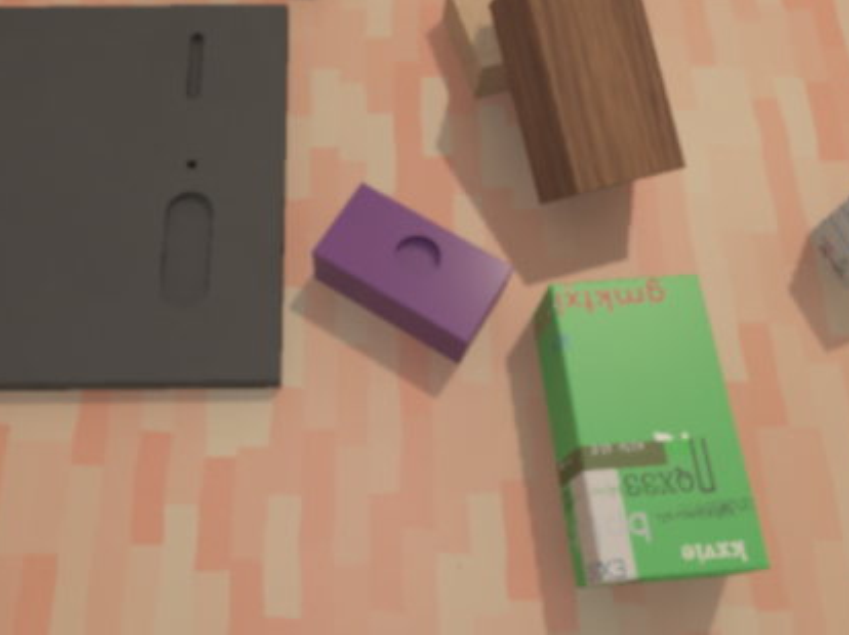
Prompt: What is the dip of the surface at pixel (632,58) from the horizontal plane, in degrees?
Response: 23

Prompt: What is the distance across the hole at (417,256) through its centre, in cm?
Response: 2

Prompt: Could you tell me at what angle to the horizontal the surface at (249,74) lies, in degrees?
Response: 0

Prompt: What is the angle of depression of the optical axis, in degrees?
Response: 70

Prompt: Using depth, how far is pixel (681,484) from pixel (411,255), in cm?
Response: 12

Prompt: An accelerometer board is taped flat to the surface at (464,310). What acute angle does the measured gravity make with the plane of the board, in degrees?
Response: 90

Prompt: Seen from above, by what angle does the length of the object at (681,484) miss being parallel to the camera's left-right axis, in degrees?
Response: 84

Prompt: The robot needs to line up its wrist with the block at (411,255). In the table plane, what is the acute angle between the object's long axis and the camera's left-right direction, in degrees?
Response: 31

